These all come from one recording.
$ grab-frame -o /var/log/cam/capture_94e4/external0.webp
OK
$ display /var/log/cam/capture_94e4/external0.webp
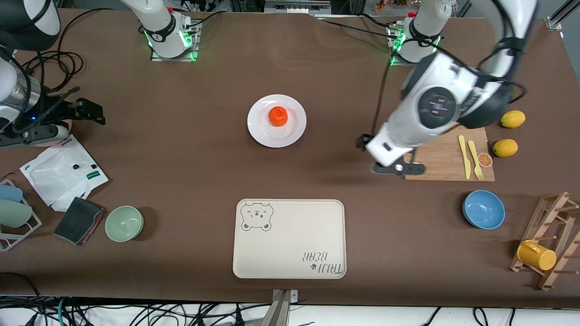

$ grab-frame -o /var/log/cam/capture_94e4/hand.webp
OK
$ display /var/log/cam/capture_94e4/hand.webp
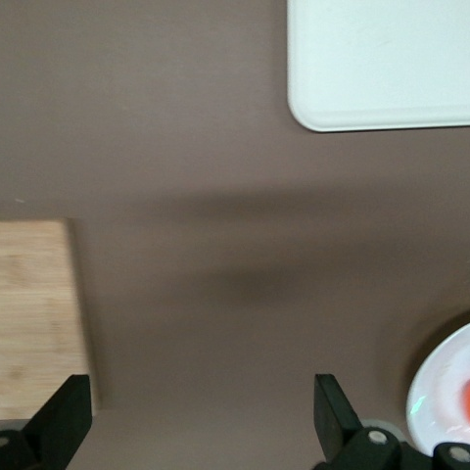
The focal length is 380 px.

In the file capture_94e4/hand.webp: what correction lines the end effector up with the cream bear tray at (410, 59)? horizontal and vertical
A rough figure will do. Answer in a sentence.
The planar move that aligns the end effector with the cream bear tray at (410, 59) is 18 cm to the right and 22 cm up.
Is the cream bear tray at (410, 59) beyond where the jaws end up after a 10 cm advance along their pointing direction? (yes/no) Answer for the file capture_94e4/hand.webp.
yes
